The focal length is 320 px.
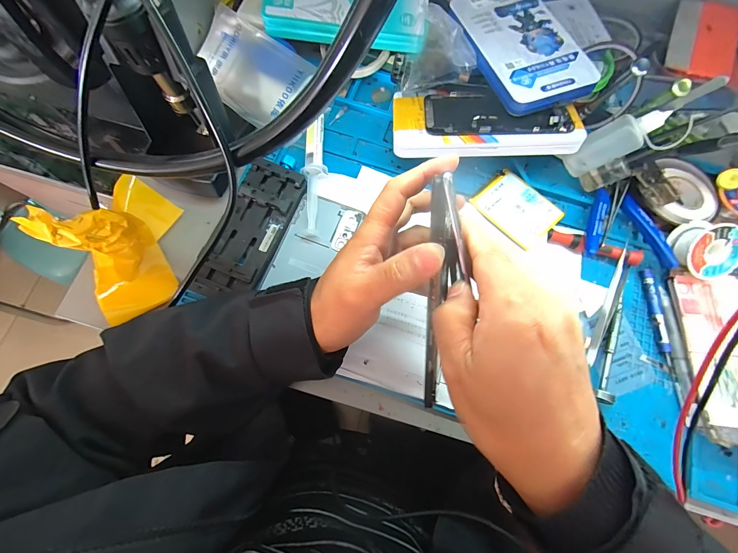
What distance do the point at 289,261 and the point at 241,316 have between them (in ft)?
0.361

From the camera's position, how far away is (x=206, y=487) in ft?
0.661

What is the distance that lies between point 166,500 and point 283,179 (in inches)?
10.87

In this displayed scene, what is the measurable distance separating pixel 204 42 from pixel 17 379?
370 millimetres

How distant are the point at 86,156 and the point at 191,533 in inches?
11.05

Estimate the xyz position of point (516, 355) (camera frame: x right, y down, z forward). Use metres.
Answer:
(0.066, 0.036, 0.142)

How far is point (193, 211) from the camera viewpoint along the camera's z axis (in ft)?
1.100

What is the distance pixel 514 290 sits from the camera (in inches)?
6.13

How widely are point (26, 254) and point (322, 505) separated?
131.1 centimetres

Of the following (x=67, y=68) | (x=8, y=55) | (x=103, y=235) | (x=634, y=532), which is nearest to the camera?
(x=634, y=532)

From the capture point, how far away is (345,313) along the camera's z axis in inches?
7.50

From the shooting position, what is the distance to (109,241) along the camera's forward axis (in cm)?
27.7

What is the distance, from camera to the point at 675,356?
30.7cm

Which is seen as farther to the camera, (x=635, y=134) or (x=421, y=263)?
(x=635, y=134)

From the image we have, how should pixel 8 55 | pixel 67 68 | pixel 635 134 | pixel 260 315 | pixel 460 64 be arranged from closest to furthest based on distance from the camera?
pixel 260 315 → pixel 635 134 → pixel 460 64 → pixel 67 68 → pixel 8 55

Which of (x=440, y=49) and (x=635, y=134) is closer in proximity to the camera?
(x=635, y=134)

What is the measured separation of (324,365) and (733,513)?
390mm

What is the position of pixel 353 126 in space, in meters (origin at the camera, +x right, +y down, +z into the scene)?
(-0.019, -0.176, 0.372)

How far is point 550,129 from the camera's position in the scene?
30.7cm

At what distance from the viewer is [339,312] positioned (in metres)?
0.192

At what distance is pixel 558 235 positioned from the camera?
1.090 ft

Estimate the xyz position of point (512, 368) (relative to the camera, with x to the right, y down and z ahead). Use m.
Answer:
(0.065, 0.041, 0.142)
